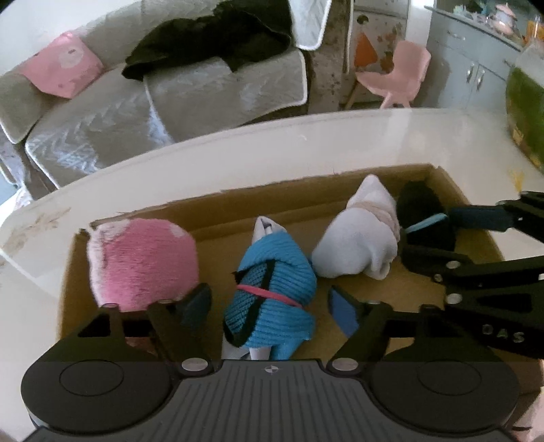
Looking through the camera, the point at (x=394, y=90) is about 0.93 m away.
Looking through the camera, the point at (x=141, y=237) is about 0.14 m away.
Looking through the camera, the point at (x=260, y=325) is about 0.11 m away.
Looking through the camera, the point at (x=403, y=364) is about 0.06 m away.
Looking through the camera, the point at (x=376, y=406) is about 0.04 m away.
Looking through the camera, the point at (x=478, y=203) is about 0.23 m away.
